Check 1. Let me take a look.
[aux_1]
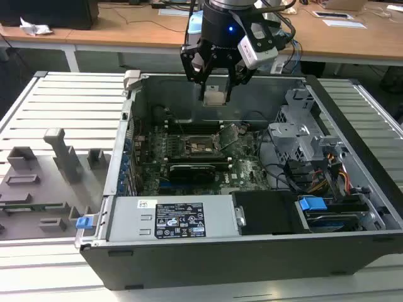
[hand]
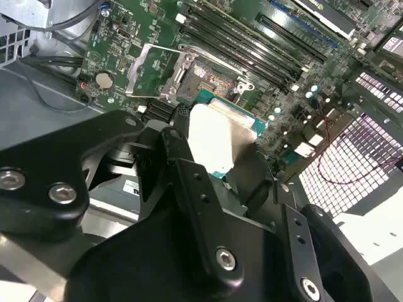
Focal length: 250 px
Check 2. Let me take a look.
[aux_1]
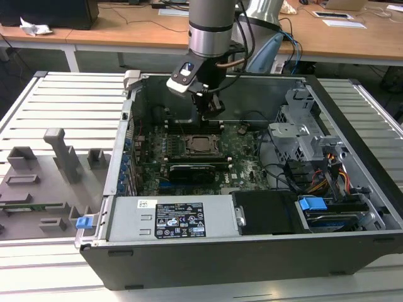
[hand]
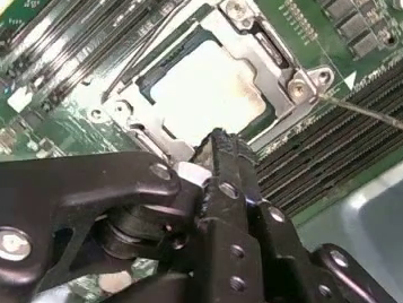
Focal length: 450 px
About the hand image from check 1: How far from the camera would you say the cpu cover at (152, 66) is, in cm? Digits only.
29.5
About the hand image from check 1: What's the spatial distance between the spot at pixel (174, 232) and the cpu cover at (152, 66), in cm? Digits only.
26.0
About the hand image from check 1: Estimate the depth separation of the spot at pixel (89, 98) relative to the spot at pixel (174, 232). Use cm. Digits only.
24.5
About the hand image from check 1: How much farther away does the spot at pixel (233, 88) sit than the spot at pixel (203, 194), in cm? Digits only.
22.6
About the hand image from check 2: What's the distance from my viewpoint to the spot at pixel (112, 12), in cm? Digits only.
19.7
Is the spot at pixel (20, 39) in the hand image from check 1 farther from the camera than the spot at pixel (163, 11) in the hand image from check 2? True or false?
True.
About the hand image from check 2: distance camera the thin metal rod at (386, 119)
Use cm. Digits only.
21.7
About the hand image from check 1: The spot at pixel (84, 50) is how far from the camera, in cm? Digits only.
29.9
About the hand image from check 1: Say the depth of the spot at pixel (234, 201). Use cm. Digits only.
33.2
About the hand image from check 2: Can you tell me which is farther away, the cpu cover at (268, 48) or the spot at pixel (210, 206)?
cpu cover at (268, 48)
